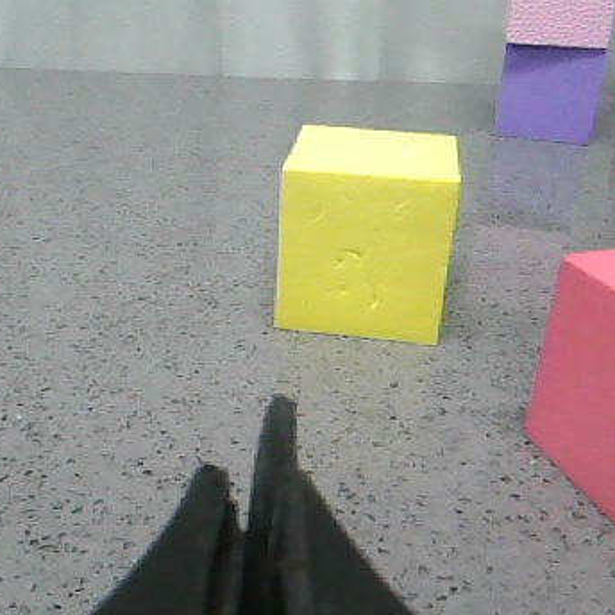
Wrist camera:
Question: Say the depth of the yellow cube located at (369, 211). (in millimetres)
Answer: 298 mm

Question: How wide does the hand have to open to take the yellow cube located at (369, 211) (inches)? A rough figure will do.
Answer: 2 in

